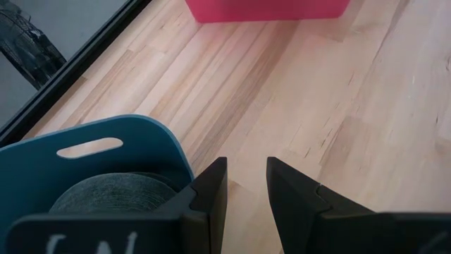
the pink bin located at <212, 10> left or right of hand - left
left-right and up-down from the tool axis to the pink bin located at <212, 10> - left 0.035 meters, then up 0.108 meters
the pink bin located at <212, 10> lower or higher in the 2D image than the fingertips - higher
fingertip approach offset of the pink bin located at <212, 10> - 0.298 meters
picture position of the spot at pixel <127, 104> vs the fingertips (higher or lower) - higher
